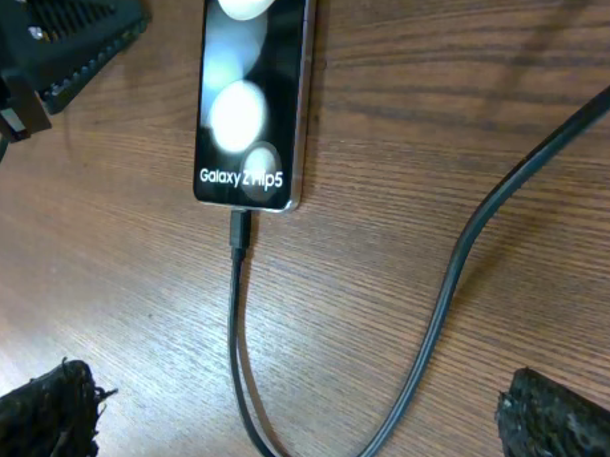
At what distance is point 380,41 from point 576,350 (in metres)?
0.128

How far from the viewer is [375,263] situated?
0.173 m

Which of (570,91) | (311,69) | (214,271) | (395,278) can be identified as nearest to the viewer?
(570,91)

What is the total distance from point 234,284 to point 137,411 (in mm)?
137

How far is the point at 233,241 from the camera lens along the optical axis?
217mm

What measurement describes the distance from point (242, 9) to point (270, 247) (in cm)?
11.5

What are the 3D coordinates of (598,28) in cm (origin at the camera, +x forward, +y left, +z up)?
(12.4, -8.5, 5.8)

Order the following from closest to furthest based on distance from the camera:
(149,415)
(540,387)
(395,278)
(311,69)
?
(540,387) → (395,278) → (311,69) → (149,415)

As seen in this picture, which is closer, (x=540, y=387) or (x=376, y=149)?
(x=540, y=387)

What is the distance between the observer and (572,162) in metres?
0.129

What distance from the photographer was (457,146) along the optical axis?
0.495 ft

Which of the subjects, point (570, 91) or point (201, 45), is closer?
point (570, 91)

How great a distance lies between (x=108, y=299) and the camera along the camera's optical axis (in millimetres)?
310

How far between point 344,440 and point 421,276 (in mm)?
80

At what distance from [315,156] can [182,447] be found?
0.192 meters

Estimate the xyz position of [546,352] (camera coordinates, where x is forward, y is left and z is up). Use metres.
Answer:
(0.134, -0.076, -0.039)

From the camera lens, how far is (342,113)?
181 mm

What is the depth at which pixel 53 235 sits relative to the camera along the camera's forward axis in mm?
369

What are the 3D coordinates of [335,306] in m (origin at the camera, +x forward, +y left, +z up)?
(0.185, -0.013, -0.033)

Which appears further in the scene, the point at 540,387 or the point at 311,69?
the point at 311,69

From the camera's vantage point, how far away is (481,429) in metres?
0.147

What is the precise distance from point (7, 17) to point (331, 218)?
18.9 cm

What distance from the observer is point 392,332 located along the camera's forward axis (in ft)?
0.551
